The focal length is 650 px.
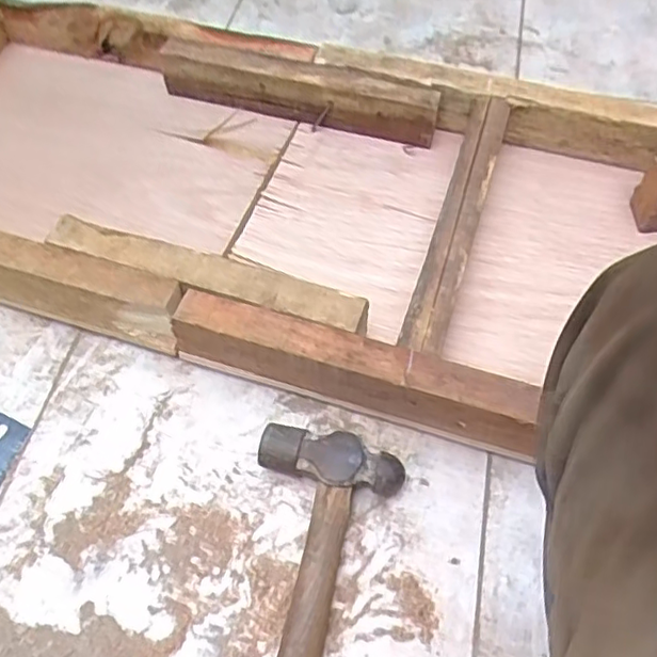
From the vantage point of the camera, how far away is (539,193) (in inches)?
27.60

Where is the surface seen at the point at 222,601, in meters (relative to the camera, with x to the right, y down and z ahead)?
(-0.082, 0.210, 0.502)

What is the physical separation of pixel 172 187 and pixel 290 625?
1.453 feet

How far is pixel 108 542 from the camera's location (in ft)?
1.718

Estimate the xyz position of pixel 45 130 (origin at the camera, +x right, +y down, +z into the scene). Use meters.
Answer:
(-0.310, -0.217, 0.715)

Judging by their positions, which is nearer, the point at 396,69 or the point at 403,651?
the point at 403,651

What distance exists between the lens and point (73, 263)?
55.8 centimetres

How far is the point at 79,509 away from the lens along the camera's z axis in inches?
21.09

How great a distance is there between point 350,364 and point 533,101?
0.364 meters

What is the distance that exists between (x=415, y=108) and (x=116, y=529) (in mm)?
497

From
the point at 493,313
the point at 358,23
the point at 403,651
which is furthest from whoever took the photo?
the point at 358,23

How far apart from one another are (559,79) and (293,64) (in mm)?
355

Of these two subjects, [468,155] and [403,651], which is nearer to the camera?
[403,651]

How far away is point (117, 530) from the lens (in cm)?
52.8

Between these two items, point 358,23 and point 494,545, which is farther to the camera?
point 358,23

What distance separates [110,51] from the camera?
30.01 inches

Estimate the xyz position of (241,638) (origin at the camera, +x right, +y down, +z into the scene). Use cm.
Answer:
(-6.5, 23.2, 48.8)

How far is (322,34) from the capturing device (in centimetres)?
79.9

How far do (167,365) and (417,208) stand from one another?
0.299 m

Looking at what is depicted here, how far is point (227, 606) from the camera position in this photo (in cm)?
50.0

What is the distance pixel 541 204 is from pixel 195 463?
441 millimetres

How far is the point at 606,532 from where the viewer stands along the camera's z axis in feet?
0.492

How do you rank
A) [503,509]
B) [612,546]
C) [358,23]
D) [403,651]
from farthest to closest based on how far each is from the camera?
[358,23] > [503,509] > [403,651] > [612,546]
